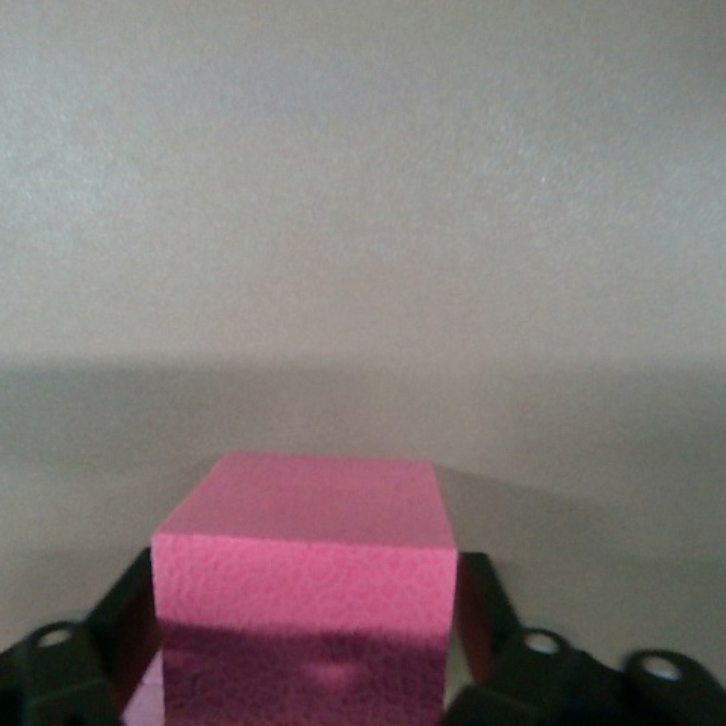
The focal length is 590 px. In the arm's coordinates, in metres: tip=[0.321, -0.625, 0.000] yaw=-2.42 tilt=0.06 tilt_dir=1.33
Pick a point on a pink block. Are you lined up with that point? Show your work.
Pink block: at (306, 567)
Where the gripper would land: (315, 591)
Offset right in the picture ≈ 0.005 m
Offset up in the picture ≈ 0.028 m
Picture right, in the arm's axes = (cos(yaw), sin(yaw)) = (cos(-2.42), sin(-2.42)) = (-0.751, -0.661)
Picture up, in the arm's axes = (-sin(yaw), cos(yaw)) = (0.661, -0.751)
Move = offset right * picture right + offset up * picture up = 0.005 * (-0.751, -0.661) + 0.028 * (0.661, -0.751) = (0.015, -0.024) m
Target = tip + move = (0.321, -0.625) + (0.015, -0.024) = (0.336, -0.649) m
Distance to move = sqrt(0.015^2 + (-0.024)^2) = 0.028 m
Lined up (within 0.02 m)? 0.028 >= 0.02, so no
